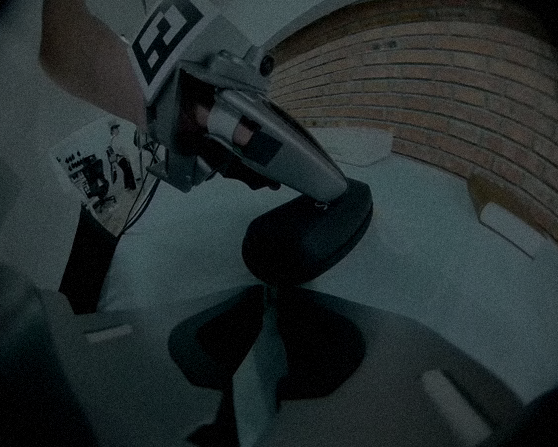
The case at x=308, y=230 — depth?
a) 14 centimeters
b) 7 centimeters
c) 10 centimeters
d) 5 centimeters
c
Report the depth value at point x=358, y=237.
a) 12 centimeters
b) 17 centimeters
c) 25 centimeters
a
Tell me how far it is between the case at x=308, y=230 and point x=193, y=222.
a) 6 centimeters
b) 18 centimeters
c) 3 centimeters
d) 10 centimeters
b
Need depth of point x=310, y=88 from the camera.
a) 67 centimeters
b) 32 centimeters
a
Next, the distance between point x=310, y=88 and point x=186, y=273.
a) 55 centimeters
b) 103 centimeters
b
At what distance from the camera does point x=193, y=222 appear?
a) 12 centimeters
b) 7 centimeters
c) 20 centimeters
c
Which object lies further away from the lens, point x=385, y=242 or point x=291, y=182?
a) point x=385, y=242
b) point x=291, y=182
a
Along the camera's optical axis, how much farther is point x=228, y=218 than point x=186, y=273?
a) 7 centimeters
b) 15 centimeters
a
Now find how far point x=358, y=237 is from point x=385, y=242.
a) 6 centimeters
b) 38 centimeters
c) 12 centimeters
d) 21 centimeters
a
